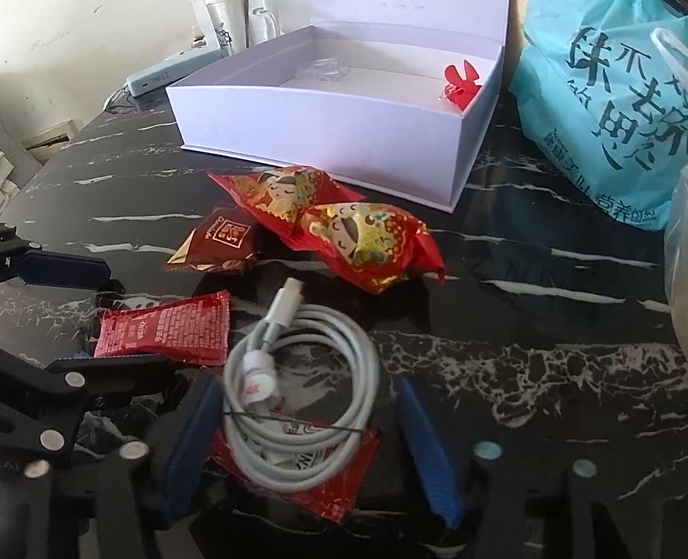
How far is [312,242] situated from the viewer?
14.2 centimetres

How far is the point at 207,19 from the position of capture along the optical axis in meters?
0.42

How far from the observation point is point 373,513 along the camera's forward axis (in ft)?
0.33

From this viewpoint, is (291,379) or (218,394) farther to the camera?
(291,379)

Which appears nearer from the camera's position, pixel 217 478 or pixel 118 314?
pixel 217 478

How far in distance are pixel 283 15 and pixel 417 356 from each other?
0.46 m

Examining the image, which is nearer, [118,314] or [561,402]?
[561,402]

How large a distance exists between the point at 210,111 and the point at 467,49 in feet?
0.85

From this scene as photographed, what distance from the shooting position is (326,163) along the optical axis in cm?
21.2

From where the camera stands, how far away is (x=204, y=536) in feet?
0.31

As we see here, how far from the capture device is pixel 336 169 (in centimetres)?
21.2

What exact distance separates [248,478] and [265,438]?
0.064 ft

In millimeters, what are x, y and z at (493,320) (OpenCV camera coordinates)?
(67, 18, 147)

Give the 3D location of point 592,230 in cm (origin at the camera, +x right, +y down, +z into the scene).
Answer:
(15.8, -3.1, 18.2)

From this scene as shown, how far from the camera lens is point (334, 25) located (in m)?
0.33

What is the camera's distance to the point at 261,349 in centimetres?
13.0

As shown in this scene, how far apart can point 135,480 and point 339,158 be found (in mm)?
192

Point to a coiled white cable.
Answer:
[303,395]
